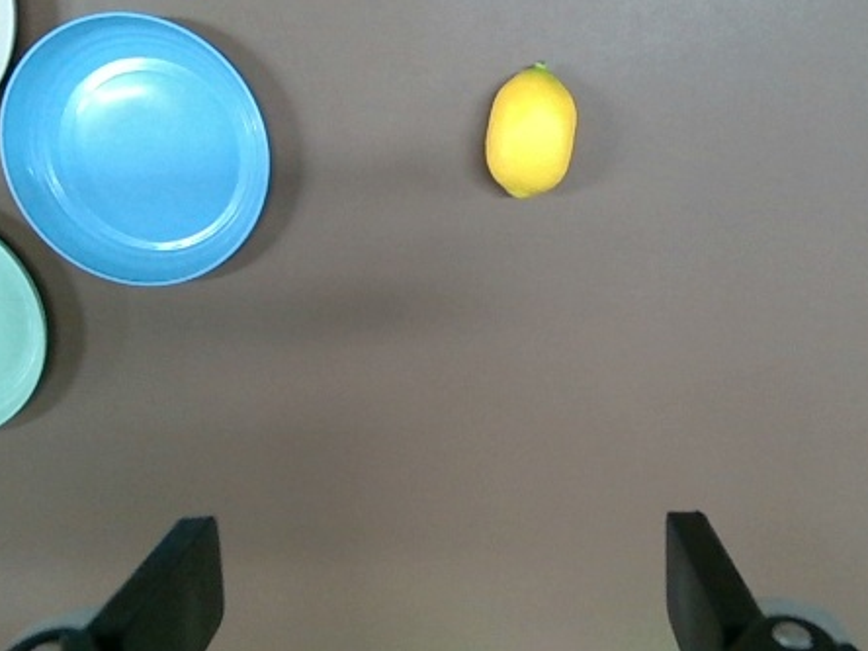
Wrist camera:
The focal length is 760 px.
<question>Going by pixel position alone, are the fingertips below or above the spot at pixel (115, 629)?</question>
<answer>In the photo, the fingertips are above the spot at pixel (115, 629).</answer>
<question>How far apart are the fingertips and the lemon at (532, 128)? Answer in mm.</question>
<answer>Something like 369 mm.</answer>
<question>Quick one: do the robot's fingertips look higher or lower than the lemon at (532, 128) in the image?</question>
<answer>In the image, the robot's fingertips appear lower than the lemon at (532, 128).</answer>
